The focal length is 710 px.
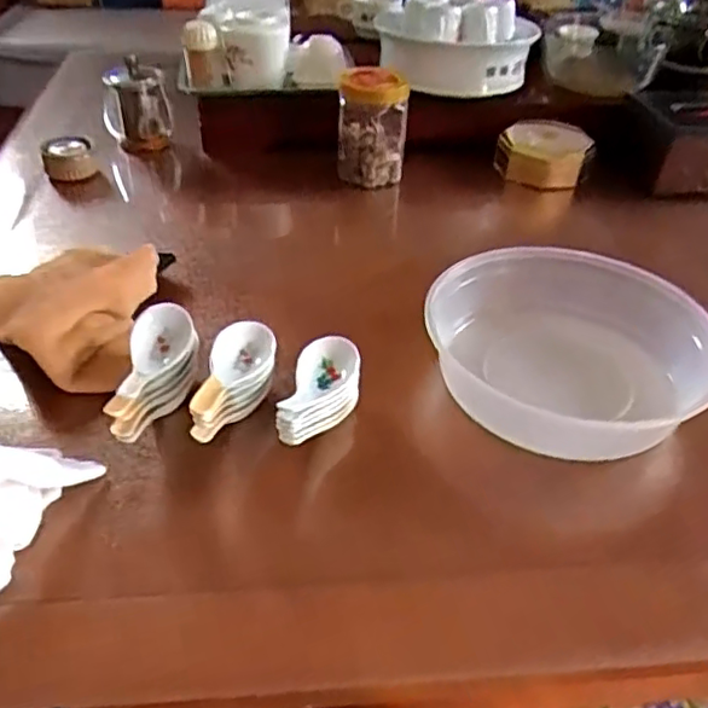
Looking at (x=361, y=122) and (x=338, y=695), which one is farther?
(x=361, y=122)

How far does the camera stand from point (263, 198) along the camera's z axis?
106.2cm

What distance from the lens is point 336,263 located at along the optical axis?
99.9 cm

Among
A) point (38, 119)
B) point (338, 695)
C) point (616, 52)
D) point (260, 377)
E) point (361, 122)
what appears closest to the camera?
point (338, 695)

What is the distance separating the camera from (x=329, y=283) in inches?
40.18

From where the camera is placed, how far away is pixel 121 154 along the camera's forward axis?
0.987 m

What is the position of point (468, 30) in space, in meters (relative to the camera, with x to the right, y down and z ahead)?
(0.153, -0.434, 0.948)

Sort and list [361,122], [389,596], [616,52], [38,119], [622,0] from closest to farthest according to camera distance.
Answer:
[389,596] < [361,122] < [616,52] < [622,0] < [38,119]

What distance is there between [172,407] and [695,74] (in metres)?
0.937

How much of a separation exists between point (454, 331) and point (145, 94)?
54.1 centimetres

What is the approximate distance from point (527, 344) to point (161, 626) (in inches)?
16.66

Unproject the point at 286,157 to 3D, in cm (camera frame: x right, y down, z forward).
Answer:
(-9.6, -28.2, 101.6)

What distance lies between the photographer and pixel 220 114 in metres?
0.946

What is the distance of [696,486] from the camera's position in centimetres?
105.6

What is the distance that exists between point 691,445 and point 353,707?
82.2cm

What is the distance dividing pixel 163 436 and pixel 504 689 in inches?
11.88

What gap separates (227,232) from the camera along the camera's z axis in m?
1.097

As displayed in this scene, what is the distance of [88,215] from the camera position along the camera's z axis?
2.765 ft

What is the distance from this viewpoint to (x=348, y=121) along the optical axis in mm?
900

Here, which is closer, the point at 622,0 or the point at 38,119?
the point at 622,0

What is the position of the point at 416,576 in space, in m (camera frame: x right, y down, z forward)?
(0.041, 0.147, 0.466)

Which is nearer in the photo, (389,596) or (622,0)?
(389,596)

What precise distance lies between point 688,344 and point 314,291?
55.8cm
